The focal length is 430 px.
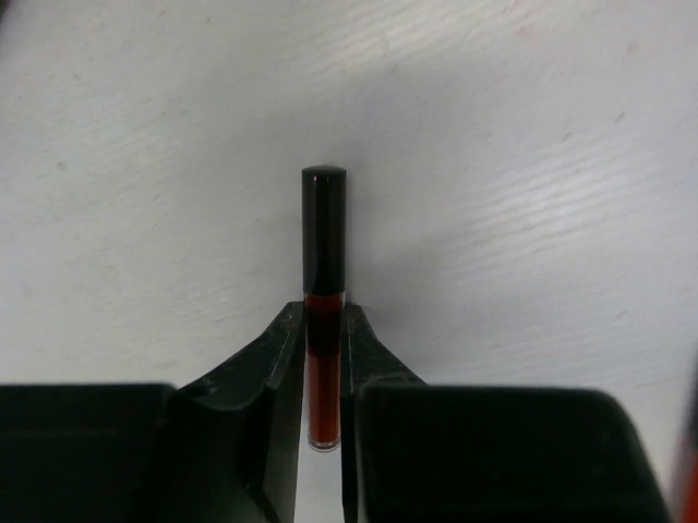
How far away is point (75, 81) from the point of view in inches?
5.24

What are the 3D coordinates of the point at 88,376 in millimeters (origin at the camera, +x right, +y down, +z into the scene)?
(-106, 47, 179)

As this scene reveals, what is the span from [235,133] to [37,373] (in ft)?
0.459

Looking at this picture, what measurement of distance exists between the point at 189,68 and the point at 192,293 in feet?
0.249

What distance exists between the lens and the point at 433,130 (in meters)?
0.125

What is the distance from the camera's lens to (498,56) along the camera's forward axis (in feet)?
0.378

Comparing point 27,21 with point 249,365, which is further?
point 27,21

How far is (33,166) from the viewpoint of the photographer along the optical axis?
14.6 cm

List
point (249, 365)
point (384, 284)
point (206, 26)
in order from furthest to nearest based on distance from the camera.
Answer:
point (384, 284) > point (206, 26) > point (249, 365)

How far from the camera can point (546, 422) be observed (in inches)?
1.26

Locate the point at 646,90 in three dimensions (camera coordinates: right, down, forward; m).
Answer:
(0.082, -0.047, 0.114)

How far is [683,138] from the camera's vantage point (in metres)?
0.117

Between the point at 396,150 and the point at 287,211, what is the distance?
4.0 cm

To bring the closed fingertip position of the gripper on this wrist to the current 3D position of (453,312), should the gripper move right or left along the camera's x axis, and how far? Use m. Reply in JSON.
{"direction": "right", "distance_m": 0.043}

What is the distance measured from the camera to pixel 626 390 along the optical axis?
147mm

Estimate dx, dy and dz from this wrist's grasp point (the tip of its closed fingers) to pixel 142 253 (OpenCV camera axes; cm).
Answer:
(-6.6, -2.1, 0.4)

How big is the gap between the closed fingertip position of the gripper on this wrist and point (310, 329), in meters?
0.010

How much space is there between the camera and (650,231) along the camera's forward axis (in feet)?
0.416

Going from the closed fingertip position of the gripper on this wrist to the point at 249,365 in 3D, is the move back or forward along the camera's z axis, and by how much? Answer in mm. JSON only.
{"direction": "back", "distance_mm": 60}

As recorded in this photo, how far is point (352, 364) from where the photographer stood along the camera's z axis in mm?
90

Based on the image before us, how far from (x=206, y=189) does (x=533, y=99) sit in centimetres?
10.3

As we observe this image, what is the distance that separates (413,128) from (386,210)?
0.086ft

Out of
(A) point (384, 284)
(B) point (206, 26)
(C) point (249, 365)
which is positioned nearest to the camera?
(C) point (249, 365)

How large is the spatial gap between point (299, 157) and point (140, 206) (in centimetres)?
5.9

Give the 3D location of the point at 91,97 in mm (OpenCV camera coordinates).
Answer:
(-79, -53, 134)

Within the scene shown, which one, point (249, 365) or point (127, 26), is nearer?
point (249, 365)
